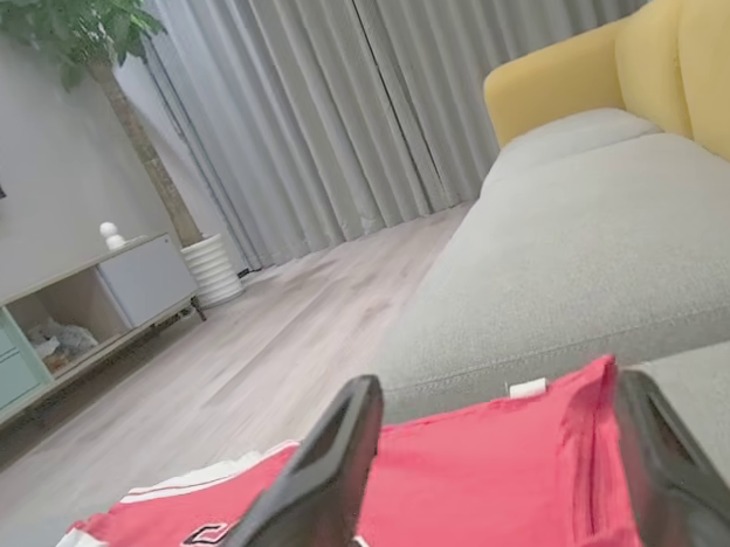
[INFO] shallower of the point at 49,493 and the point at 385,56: The point at 49,493.
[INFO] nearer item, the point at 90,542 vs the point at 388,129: The point at 90,542.
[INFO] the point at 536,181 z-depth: 1.24 metres.
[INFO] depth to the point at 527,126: 2.70 metres.
